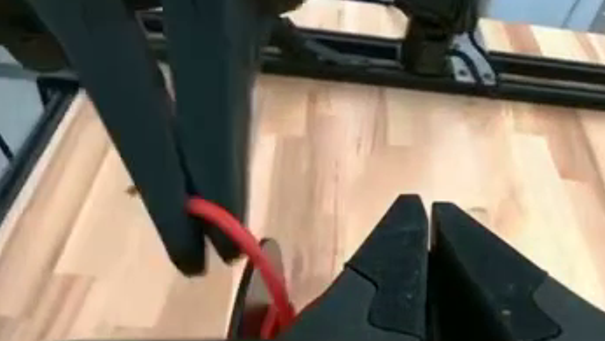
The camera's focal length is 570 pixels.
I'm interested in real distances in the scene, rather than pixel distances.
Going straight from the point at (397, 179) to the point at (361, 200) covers 48 mm.
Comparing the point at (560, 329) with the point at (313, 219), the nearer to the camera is the point at (560, 329).
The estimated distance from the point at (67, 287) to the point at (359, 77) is 356 mm.
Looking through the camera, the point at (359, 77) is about 634 mm away.
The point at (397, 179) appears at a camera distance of 542 mm.
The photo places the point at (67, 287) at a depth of 442 mm.
